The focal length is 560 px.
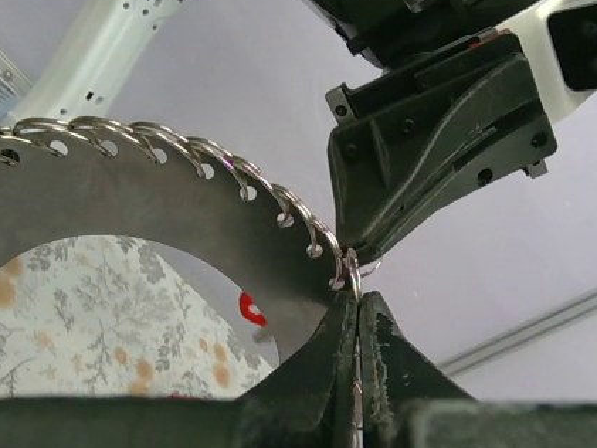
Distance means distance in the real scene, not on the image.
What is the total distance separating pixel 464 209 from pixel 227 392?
472mm

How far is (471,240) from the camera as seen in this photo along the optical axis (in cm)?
92.7

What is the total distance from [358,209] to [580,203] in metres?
0.79

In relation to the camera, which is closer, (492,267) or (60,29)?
(60,29)

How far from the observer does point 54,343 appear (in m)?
0.63

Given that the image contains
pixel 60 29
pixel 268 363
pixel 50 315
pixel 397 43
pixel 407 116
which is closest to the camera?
pixel 407 116

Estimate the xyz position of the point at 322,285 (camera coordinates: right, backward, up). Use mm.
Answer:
(7, -151, -17)

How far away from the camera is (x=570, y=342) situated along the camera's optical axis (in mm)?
948

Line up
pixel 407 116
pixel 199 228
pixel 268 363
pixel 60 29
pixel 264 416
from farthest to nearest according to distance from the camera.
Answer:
1. pixel 268 363
2. pixel 60 29
3. pixel 407 116
4. pixel 199 228
5. pixel 264 416

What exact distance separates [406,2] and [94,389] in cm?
52.5

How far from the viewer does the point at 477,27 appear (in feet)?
1.07

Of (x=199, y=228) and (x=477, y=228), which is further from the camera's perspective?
(x=477, y=228)

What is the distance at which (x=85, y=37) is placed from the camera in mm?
514

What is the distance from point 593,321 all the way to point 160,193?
100.4 centimetres

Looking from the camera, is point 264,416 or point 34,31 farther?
point 34,31

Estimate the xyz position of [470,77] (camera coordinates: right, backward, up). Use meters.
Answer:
(0.078, -0.245, 0.067)

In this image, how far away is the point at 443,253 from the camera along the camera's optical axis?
944mm

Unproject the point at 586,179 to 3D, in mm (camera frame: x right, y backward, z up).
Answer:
(468, -857, 73)

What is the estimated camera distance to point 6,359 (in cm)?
56.8

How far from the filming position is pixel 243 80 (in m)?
0.81

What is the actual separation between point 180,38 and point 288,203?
0.70m

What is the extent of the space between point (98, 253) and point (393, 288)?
49.2cm

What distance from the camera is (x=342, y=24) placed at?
0.38 meters
